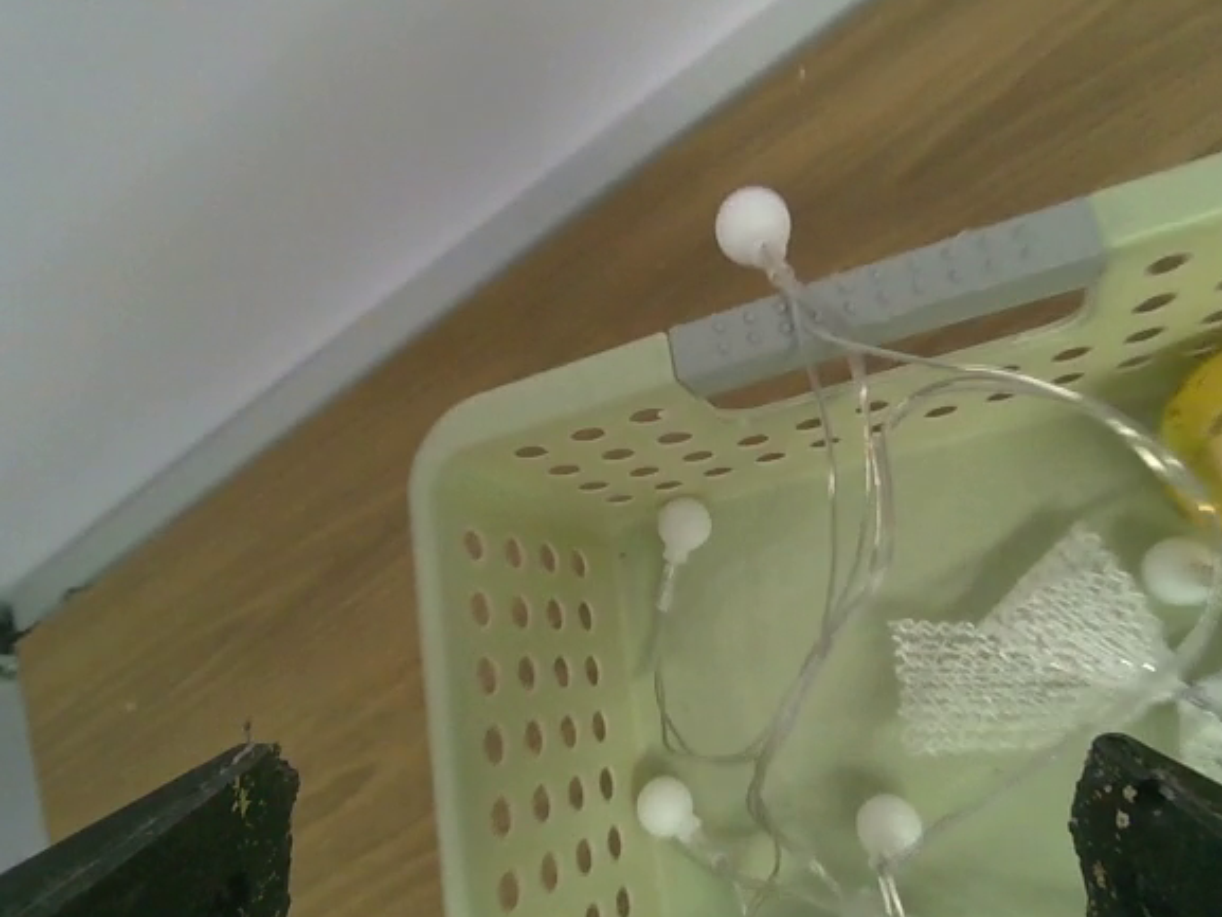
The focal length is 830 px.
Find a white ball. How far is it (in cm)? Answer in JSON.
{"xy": [1178, 564], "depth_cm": 18.7}
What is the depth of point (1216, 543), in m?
0.186
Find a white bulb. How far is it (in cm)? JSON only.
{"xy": [755, 219], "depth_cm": 16.3}
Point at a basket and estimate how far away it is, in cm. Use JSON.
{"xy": [543, 475], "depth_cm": 19.8}
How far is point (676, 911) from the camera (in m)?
0.223
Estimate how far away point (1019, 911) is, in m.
0.194
